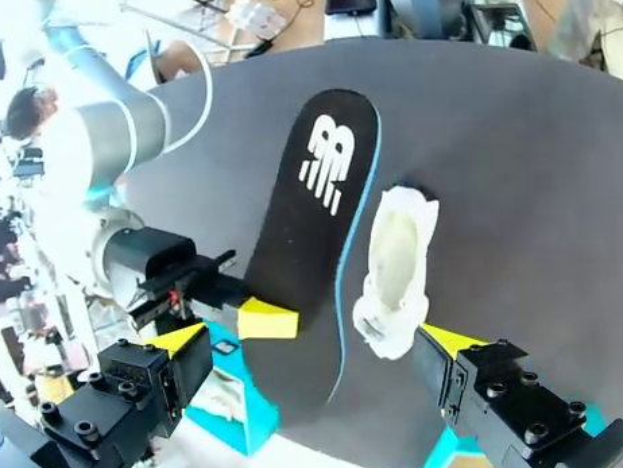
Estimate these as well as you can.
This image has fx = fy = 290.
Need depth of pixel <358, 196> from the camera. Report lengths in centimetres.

Estimated at 16.5 cm.

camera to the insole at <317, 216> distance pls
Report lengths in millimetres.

It's about 175 mm away.

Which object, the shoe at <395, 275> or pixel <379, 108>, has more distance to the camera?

Farther: pixel <379, 108>

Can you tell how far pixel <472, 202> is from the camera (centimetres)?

I'd estimate 39.7 cm.

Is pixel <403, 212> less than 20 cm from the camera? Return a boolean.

False

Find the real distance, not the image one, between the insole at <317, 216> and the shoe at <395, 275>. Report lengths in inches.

My estimate is 9.7 in.

